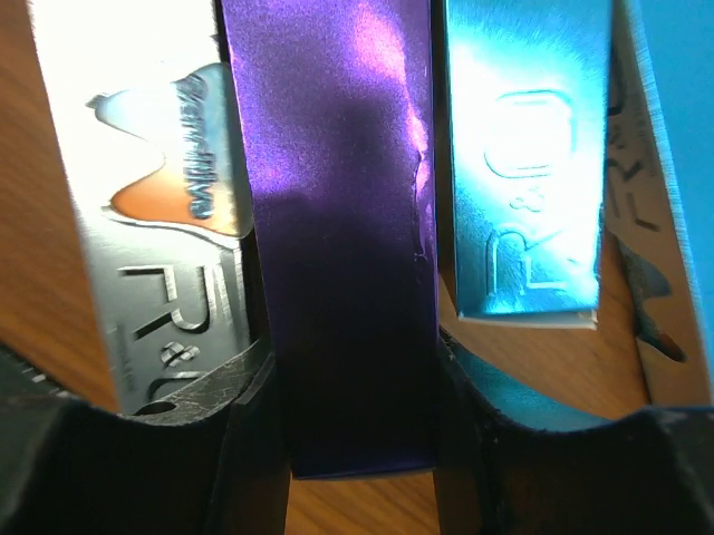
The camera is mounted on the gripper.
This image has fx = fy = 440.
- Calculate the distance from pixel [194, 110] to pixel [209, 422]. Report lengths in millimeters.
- 90 millimeters.
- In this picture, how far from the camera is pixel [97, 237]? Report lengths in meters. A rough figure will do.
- 0.13 meters.
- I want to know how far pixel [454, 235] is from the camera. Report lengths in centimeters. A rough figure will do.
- 12 centimeters.
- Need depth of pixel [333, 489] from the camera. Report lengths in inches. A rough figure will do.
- 8 inches.
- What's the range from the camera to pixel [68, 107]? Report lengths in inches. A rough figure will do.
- 5 inches.
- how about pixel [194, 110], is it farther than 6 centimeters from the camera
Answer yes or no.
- Yes.
